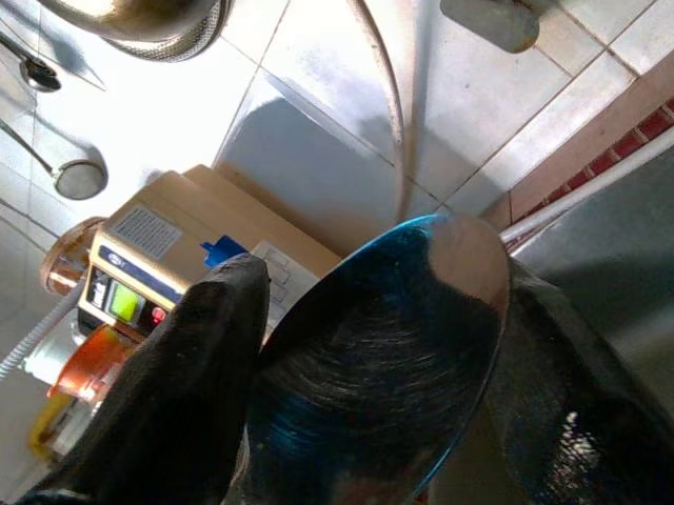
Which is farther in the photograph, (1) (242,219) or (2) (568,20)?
(1) (242,219)

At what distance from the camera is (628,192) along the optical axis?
0.298m

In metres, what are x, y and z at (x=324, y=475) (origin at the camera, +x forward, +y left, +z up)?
(0.085, 0.002, -0.046)

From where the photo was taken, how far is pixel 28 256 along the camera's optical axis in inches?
30.20

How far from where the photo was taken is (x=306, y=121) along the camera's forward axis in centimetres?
45.1

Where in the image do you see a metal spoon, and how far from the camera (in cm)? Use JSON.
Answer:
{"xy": [391, 346], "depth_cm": 10.7}

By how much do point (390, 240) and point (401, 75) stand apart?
0.308 meters

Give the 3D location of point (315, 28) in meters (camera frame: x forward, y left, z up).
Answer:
(0.393, 0.019, 0.205)

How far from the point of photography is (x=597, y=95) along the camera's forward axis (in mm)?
354

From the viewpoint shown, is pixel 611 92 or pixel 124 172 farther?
pixel 124 172

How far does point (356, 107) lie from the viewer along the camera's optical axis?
42.5 cm

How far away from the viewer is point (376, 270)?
12.9 centimetres

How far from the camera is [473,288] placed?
8.9cm

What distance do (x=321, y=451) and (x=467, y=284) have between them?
0.048 metres

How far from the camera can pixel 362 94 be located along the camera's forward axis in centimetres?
41.5

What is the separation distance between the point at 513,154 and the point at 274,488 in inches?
15.43

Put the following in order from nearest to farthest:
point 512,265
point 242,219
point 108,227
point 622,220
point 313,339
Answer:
point 512,265 → point 313,339 → point 622,220 → point 108,227 → point 242,219

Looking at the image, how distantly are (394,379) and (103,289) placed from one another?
0.396m
